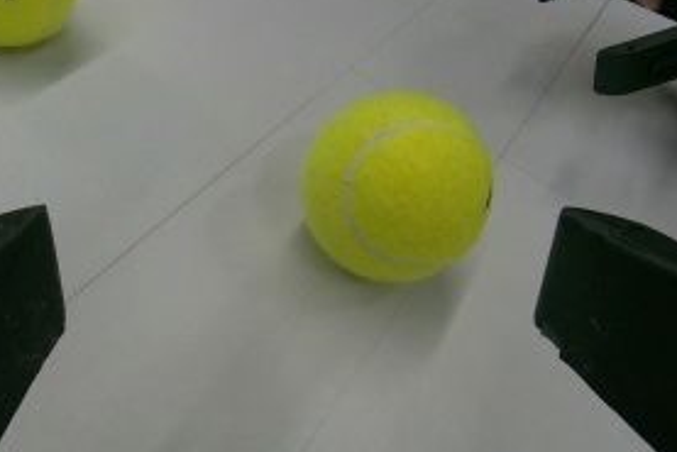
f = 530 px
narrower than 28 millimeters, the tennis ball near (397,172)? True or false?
false
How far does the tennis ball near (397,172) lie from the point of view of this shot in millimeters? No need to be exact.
161 millimeters
